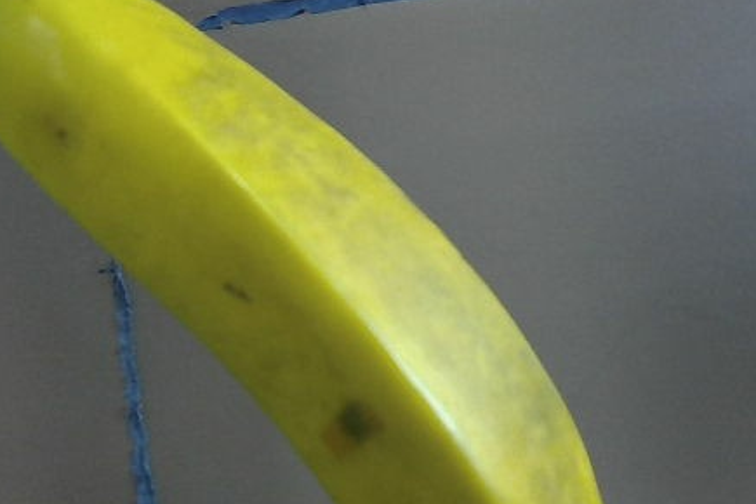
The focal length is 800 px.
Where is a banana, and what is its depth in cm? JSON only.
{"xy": [397, 374], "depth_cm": 10.3}
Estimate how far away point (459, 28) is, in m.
0.39
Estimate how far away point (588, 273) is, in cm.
36.8
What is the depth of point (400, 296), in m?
0.11
